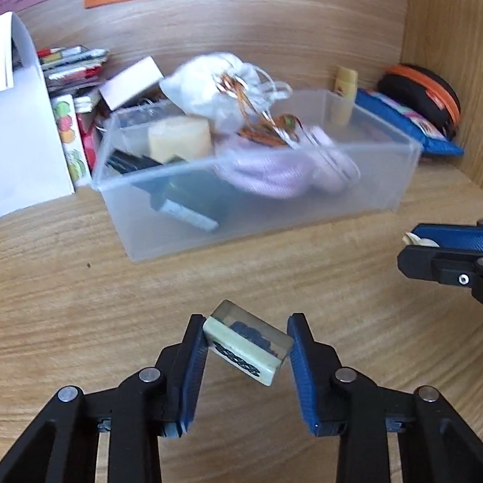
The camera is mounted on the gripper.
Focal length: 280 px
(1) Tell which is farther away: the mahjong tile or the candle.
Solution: the candle
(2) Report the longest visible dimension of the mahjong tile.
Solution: 3.5 cm
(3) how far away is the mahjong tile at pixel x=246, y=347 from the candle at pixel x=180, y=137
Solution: 16.8 cm
